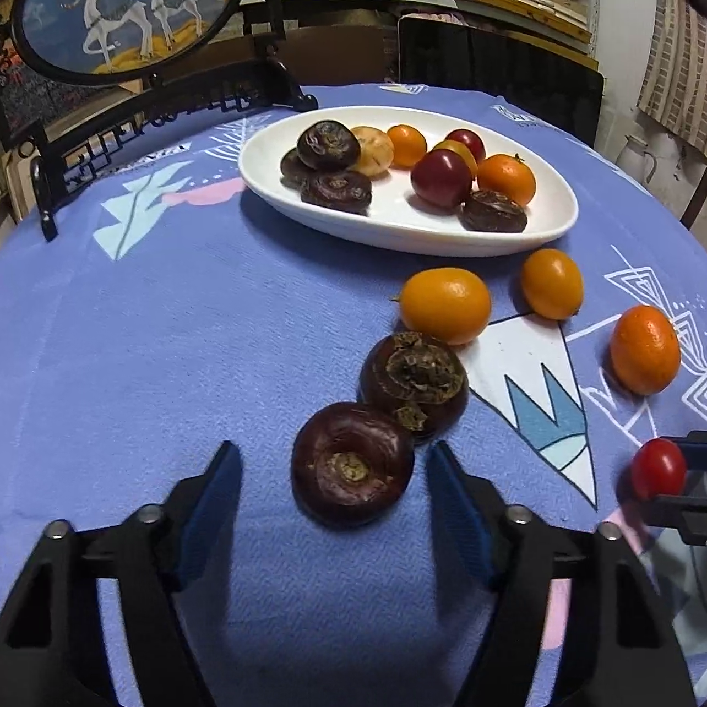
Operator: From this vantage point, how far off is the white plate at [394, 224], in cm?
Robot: 14.1 cm
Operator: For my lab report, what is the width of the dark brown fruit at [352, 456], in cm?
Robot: 3.9 cm
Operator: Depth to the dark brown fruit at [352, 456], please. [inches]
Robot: 4.1 in
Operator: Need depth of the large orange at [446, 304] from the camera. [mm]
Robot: 129 mm
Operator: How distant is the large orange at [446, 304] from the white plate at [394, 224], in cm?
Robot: 4.4 cm
